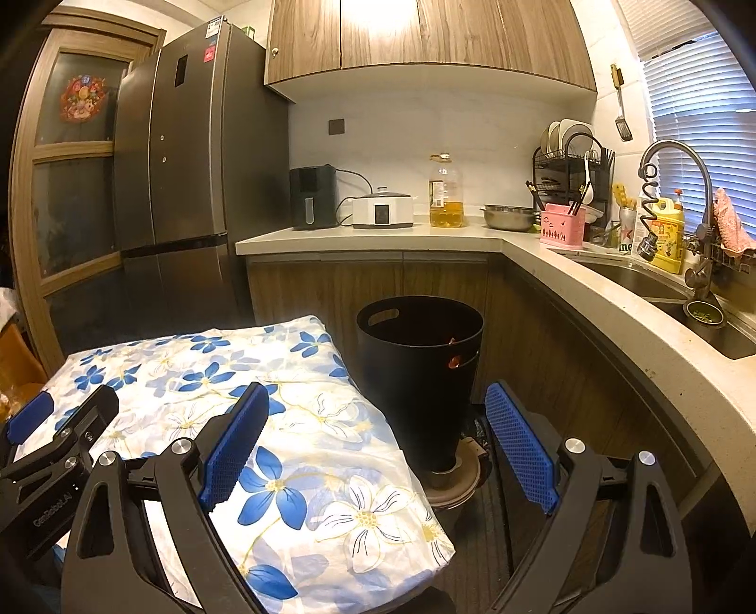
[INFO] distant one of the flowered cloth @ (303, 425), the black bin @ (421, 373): black bin
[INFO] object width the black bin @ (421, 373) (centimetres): 19
